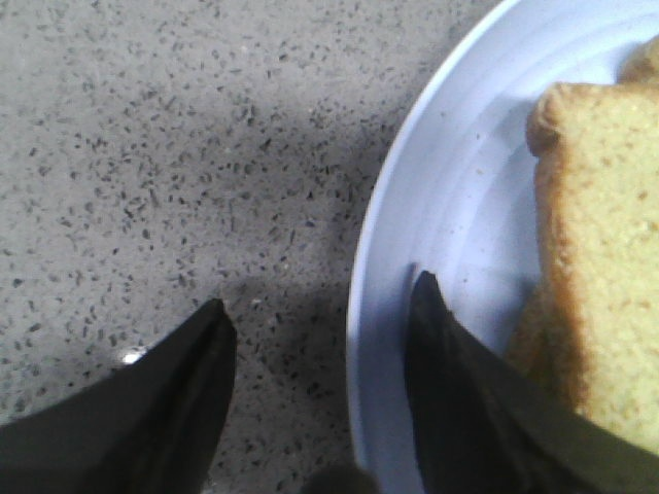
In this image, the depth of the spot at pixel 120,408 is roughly 2.8 inches.
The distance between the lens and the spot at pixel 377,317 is 4.7 inches.
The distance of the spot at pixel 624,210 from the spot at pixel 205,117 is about 4.4 inches.
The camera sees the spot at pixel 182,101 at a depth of 5.8 inches.
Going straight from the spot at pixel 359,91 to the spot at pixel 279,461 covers 4.2 inches.
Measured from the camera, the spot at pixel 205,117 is 5.8 inches away.
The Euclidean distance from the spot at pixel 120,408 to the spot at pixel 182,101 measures 3.9 inches.
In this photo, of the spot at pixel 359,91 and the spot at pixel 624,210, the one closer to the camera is the spot at pixel 624,210.
